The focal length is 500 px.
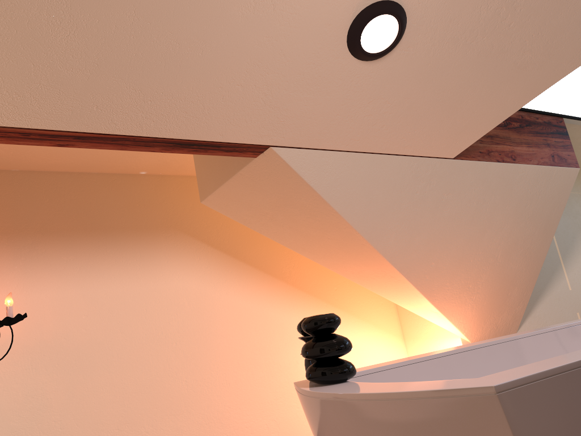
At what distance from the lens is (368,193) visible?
240 cm

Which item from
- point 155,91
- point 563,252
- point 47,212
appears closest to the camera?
point 155,91

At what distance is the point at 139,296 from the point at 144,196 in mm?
630

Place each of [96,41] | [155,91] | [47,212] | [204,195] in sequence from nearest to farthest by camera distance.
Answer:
[96,41] → [155,91] → [204,195] → [47,212]

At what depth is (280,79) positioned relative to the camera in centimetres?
182

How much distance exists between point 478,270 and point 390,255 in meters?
0.79

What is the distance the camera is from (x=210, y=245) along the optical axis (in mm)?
3242

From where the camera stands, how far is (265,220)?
8.66ft

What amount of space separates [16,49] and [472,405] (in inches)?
58.3

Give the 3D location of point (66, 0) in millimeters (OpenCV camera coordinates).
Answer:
(-610, -644, 1366)

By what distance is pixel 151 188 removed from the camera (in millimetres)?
3152

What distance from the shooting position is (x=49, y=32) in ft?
4.61

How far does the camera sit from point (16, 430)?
2472 millimetres

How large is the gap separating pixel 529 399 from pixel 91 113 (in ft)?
4.84

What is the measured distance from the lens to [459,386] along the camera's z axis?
1080 mm

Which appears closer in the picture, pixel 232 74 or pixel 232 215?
pixel 232 74

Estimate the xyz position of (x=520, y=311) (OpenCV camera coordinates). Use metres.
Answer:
(1.63, 0.52, 3.58)

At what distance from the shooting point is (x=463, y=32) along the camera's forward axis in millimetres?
2003

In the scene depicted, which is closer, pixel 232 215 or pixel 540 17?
pixel 540 17

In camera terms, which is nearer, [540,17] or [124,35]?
[124,35]

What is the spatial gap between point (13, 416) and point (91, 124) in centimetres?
166

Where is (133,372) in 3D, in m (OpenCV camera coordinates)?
(-0.88, 0.75, 2.81)

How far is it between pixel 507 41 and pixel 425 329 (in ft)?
6.98
